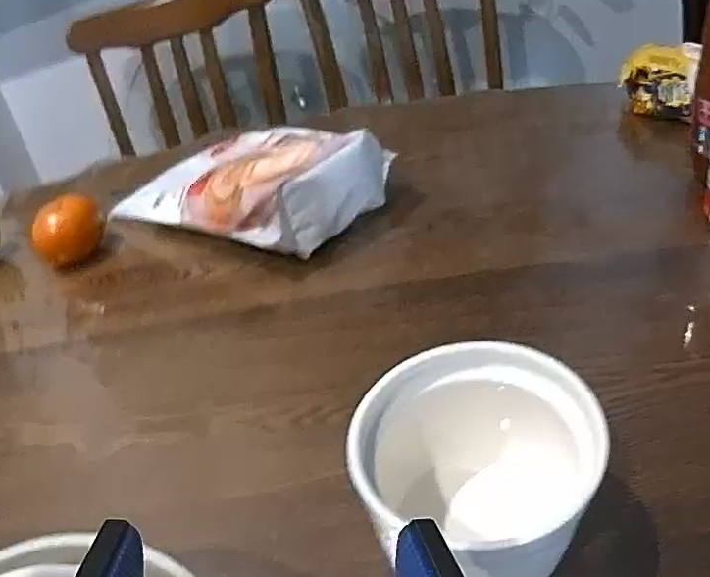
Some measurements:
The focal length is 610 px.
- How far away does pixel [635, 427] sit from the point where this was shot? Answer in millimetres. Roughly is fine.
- 246 mm.
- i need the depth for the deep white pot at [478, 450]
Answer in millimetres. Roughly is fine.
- 225 mm.
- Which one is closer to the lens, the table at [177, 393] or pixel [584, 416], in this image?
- Pixel [584, 416].
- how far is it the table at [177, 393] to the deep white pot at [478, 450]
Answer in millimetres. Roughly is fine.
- 164 mm.
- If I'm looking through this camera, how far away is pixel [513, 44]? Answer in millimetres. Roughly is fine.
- 1321 mm.
